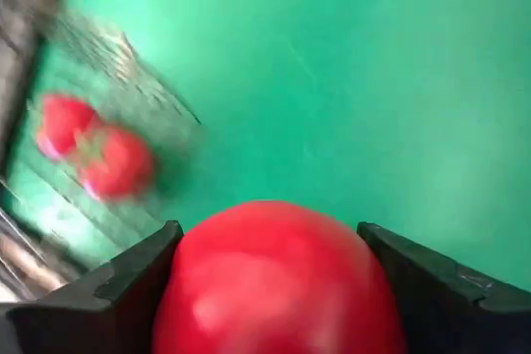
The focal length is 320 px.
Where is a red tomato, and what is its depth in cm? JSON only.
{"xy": [278, 290], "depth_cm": 6.7}
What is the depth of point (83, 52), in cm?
39.6
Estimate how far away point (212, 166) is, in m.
0.30
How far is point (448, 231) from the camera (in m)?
0.22
